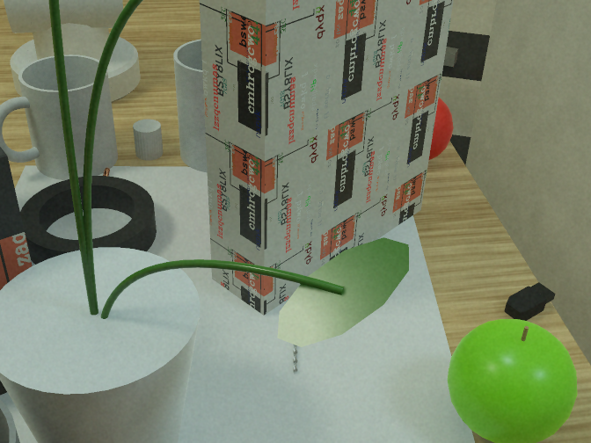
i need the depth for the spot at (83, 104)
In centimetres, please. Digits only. 66.9
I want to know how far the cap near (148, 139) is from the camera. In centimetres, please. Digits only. 72.7
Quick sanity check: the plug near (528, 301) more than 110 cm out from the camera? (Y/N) N
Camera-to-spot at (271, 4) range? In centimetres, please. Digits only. 43.2
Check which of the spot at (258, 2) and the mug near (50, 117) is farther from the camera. mug near (50, 117)
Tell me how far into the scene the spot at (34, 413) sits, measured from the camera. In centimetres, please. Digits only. 39.8
